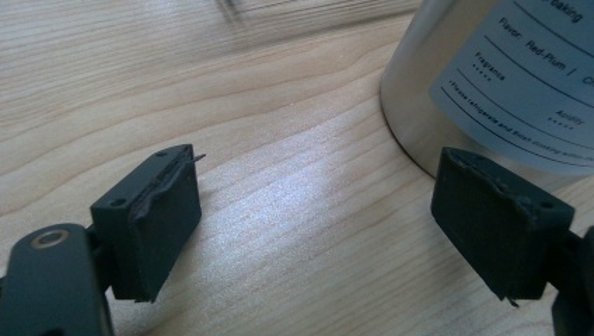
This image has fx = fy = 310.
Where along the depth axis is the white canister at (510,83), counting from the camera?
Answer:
7.7 cm
